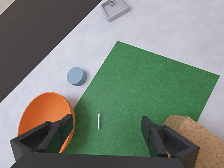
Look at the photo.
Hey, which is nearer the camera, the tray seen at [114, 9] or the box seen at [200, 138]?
The box.

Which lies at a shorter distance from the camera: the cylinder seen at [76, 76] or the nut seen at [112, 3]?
The cylinder.

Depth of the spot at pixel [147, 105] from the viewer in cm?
23 cm.

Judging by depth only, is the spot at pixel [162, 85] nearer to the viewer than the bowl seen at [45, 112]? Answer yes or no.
Yes.

